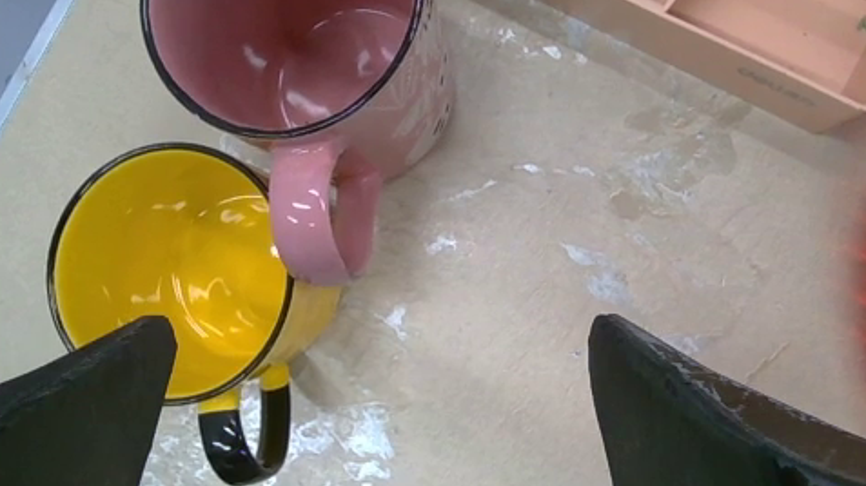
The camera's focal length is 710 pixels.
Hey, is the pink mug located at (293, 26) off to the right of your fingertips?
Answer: no
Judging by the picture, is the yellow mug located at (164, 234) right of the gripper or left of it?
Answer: left
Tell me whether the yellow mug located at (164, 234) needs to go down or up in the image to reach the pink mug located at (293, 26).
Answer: up
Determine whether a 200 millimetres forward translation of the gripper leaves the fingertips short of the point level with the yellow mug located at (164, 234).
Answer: no
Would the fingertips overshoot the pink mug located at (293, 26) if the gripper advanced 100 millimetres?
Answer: no
